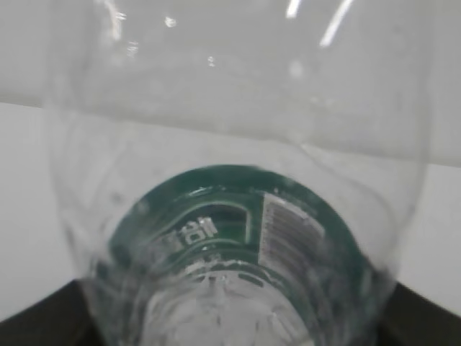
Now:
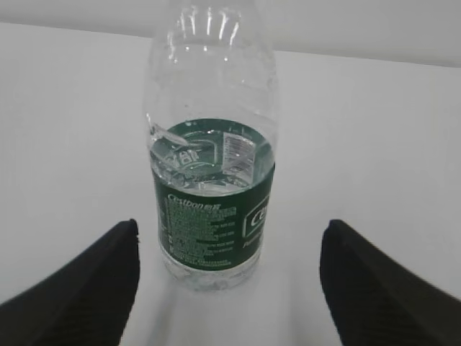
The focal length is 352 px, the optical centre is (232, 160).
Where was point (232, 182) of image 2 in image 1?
moved
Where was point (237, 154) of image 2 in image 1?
moved
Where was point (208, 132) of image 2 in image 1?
moved
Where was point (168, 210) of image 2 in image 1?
moved
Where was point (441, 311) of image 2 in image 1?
on the gripper
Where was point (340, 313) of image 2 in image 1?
on the gripper
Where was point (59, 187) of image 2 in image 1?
out of view
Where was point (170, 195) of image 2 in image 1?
moved
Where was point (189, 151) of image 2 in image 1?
moved
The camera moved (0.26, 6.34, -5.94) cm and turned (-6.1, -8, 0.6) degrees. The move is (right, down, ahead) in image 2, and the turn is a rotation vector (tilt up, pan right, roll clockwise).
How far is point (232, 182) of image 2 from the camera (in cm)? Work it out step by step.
Match in image 1: it moved, so can't triangulate
Depth by eye: about 14.9 cm
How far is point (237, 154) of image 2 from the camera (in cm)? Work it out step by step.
Match in image 1: it moved, so can't triangulate
Depth by eye: about 14.8 cm
